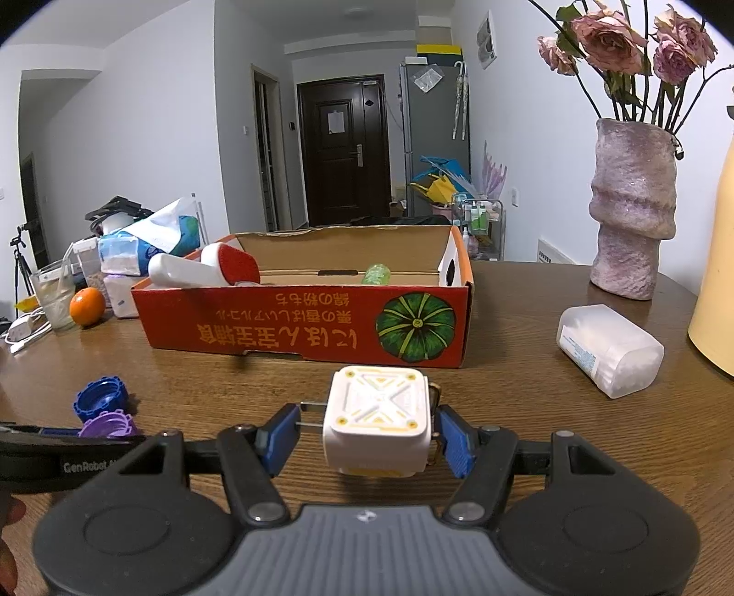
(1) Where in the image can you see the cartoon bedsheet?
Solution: This photo doesn't show any cartoon bedsheet.
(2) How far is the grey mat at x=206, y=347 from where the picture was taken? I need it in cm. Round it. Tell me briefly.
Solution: I'd need a view that shows the grey mat, and this one doesn't.
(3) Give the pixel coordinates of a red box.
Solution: x=303, y=327
